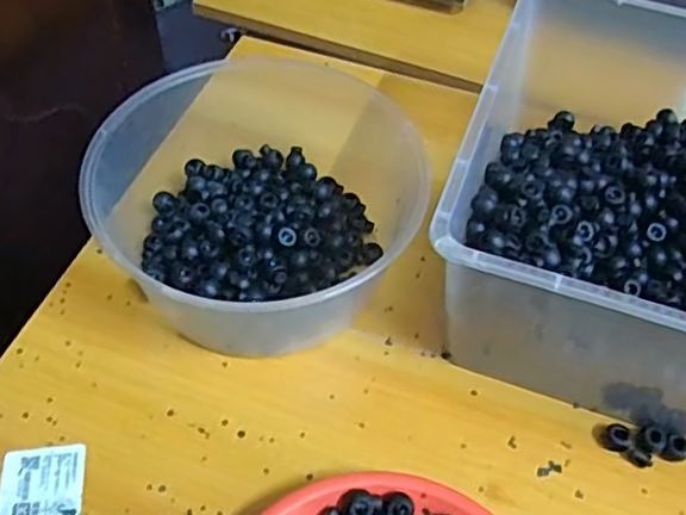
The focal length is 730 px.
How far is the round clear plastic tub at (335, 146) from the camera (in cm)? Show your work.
Opposite edges: (79, 200), (430, 200)
Real size ≈ 26.7 cm
Size in pixels = 430 − 79 = 351 px
Depth = focal length × real size / size in pixels = 730 × 26.7 / 351 = 55.5 cm
